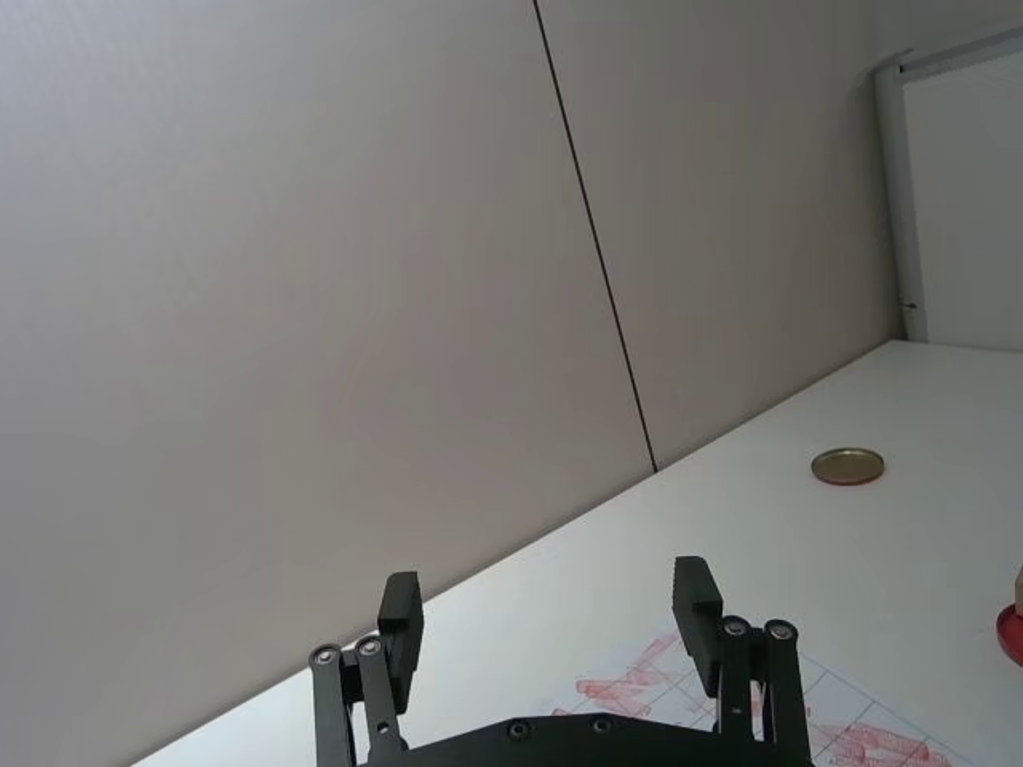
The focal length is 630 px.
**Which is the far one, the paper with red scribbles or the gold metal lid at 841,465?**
The gold metal lid

